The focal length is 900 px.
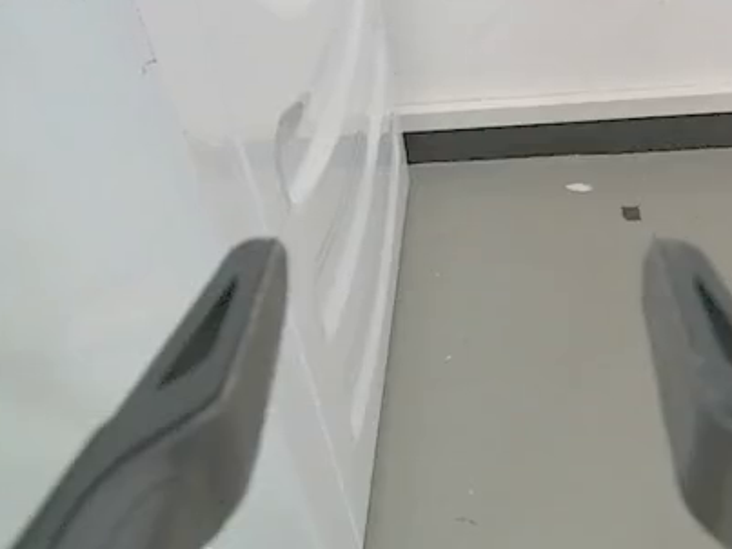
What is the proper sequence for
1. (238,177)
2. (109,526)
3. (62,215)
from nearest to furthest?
(109,526) < (62,215) < (238,177)

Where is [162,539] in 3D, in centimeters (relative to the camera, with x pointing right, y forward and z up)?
(-1.7, 7.7, -2.2)

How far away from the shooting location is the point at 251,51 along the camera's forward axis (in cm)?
41.6

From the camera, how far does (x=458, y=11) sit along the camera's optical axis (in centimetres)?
82.6

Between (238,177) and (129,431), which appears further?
(238,177)

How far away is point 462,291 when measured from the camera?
2.643 ft

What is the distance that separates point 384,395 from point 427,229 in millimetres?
203

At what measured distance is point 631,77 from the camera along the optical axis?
84.3 cm

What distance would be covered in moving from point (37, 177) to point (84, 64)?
0.058m

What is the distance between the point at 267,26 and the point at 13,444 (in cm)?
24.6

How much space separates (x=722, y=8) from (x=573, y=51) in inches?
5.57

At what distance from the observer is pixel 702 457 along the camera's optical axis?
0.087m

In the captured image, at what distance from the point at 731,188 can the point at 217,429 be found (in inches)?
33.30

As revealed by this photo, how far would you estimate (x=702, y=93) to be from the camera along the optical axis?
84.1 cm

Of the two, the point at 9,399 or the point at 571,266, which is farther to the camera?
the point at 571,266

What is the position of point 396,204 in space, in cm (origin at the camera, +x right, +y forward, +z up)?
(2.8, 84.0, 6.6)

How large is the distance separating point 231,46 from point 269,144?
63mm

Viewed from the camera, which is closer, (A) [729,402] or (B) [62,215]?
(A) [729,402]

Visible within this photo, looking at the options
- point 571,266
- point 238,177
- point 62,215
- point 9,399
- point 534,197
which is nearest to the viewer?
point 62,215

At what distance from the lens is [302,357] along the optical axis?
1.542ft

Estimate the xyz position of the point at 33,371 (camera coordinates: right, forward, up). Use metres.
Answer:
(-0.153, 0.430, -0.044)

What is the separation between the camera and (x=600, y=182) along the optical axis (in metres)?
0.883

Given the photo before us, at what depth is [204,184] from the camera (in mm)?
353
